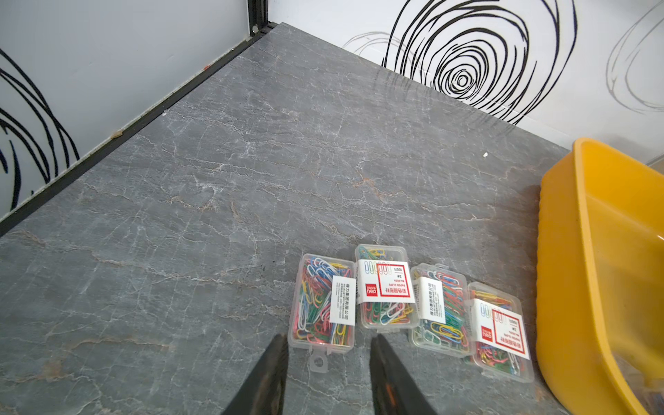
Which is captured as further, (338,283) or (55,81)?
(55,81)

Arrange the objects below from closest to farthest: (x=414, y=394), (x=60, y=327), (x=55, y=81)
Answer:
(x=414, y=394)
(x=60, y=327)
(x=55, y=81)

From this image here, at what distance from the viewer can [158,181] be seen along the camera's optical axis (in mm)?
238

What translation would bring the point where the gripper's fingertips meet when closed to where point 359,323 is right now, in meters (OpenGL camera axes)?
(0.027, -0.046, -0.115)

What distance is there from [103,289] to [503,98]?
65.9cm

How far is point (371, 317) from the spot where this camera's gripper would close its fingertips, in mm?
108

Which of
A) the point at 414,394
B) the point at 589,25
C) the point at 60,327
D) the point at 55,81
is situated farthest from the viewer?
the point at 589,25

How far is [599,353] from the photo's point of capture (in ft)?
0.563

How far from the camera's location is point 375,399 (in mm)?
86

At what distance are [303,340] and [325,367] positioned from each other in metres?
0.025

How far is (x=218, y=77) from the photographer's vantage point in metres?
0.340

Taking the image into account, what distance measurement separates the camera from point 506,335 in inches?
8.13

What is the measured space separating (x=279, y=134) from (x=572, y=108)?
554 mm

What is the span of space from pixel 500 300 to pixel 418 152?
0.682ft

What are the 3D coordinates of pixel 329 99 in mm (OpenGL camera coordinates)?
(-1, 165, -371)

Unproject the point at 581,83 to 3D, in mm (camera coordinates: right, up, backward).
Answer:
(449, 212, -415)

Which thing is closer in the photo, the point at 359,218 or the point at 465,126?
the point at 359,218

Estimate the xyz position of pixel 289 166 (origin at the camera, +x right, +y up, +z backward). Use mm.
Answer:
(-50, 49, -284)

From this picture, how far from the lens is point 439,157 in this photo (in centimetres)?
35.5

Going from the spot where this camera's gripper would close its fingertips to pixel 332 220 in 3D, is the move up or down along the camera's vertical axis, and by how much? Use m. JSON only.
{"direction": "up", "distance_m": 0.039}

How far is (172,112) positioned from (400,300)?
329 millimetres

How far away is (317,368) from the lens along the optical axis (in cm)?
17.2

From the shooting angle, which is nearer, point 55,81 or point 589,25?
point 55,81

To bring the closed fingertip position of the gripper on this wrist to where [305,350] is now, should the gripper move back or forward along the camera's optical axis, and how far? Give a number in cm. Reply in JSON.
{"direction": "forward", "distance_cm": 9.6}

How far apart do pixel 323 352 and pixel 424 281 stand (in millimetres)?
107

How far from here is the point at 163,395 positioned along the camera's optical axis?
0.160 m

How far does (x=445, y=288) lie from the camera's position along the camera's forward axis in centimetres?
21.9
